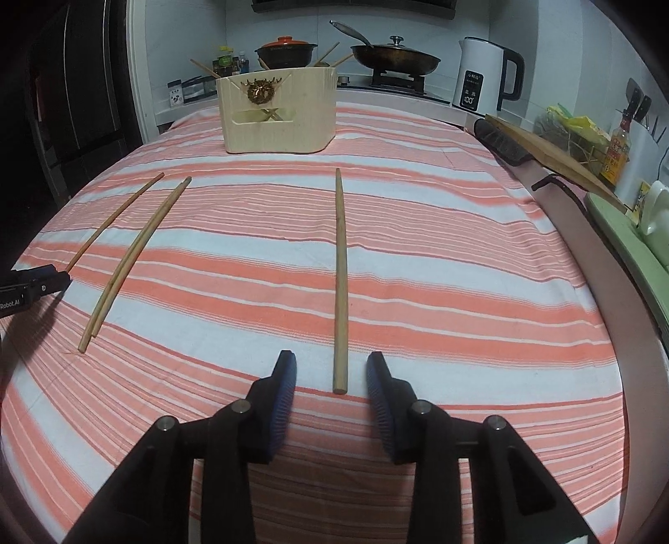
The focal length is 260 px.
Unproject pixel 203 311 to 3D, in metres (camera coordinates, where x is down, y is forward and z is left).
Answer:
(0.014, 0.147, 0.079)

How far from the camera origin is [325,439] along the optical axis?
0.336 feet

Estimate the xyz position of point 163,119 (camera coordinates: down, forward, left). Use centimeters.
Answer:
(-61.4, 62.5, 60.2)

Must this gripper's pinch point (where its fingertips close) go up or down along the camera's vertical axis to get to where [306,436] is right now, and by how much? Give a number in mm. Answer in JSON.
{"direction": "down", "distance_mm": 30}

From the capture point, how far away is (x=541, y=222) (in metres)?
0.217

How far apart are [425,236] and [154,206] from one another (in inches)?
11.56

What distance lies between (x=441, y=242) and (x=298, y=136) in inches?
9.48

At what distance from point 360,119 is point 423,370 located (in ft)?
1.740

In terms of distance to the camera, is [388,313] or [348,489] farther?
[388,313]

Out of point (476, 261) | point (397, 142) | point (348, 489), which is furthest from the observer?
point (397, 142)

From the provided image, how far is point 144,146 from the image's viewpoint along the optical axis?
1.552ft

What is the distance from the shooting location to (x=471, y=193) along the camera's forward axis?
0.250 metres

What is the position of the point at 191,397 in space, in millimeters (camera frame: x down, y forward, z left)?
(56, 111, 72)

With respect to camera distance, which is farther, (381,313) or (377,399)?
(381,313)

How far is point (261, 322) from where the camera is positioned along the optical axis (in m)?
0.144

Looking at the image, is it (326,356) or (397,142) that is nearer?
(326,356)

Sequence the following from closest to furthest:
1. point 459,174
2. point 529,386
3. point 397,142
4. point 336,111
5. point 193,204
point 529,386 → point 193,204 → point 459,174 → point 397,142 → point 336,111

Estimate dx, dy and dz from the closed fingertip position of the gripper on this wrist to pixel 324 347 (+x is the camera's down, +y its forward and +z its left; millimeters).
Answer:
(-6, 5, 4)

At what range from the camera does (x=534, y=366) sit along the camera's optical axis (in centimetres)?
11.8

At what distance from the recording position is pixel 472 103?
1.547 ft

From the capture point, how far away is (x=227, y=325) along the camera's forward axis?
0.141 metres

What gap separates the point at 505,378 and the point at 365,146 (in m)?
0.348

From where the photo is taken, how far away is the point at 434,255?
181 mm

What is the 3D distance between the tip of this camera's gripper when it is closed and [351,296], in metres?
0.044

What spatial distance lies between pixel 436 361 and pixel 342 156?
0.282 m

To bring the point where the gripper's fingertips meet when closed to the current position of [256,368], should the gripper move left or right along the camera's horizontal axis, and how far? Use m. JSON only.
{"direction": "left", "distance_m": 0.039}

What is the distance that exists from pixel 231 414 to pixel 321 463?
5.1cm
